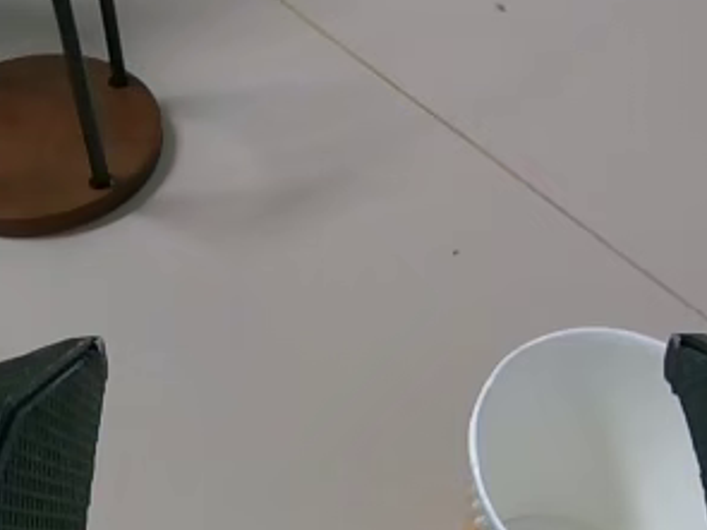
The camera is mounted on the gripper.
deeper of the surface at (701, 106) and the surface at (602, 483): the surface at (701, 106)
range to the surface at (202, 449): 30.7 centimeters
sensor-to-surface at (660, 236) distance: 38.5 centimeters
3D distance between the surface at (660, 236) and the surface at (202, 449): 20.1 centimeters
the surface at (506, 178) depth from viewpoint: 40.1 centimeters
